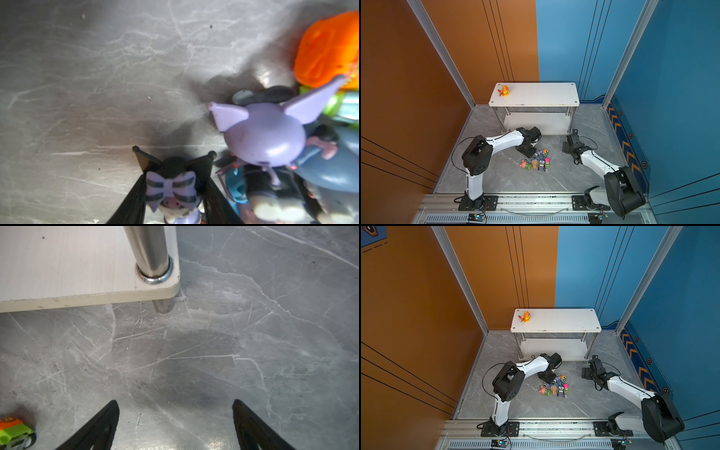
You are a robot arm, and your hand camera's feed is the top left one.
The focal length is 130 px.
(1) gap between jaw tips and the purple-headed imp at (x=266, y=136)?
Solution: About 69mm straight-line.
